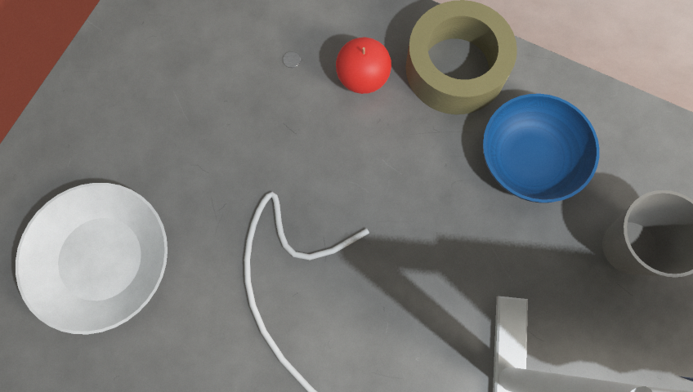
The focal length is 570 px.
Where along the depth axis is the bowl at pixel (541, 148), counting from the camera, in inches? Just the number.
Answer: 25
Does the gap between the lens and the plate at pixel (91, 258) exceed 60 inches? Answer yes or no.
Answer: No.
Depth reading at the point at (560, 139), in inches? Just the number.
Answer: 25
